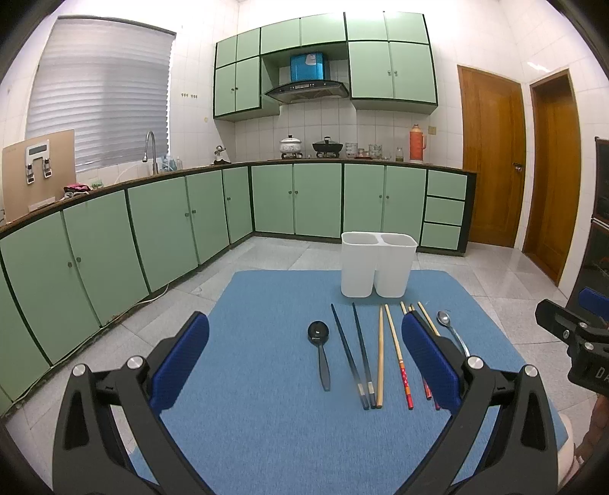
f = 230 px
Input: Which of these two is further from the camera: the blue mat near column 259, row 418, the black spoon near column 319, row 350?
Output: the black spoon
Input: Which is more close to camera, the white two-compartment holder near column 377, row 267 or the metal spoon near column 450, row 331?
Output: the metal spoon
Input: What distance separates the black spoon near column 319, row 350 from the metal spoon near column 450, row 331? Round it.
Output: 10 inches
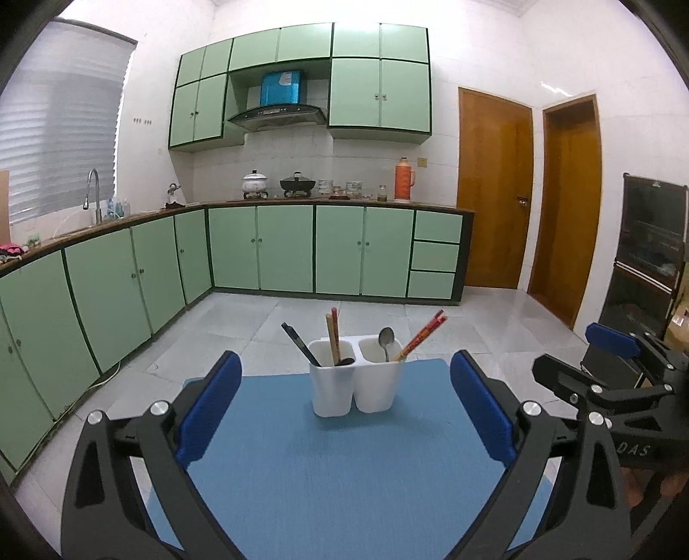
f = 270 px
Input: Which of these two is further from the camera: the metal spoon near column 386, row 340, the blue mat near column 345, row 465?
Output: the metal spoon
Input: Which is more close to camera, point column 537, row 129 or the dark utensil near column 298, row 343?
Output: the dark utensil near column 298, row 343
Input: What distance separates the dark utensil near column 298, row 343 from the blue mat near column 345, row 465? Round it.
Output: 8 inches
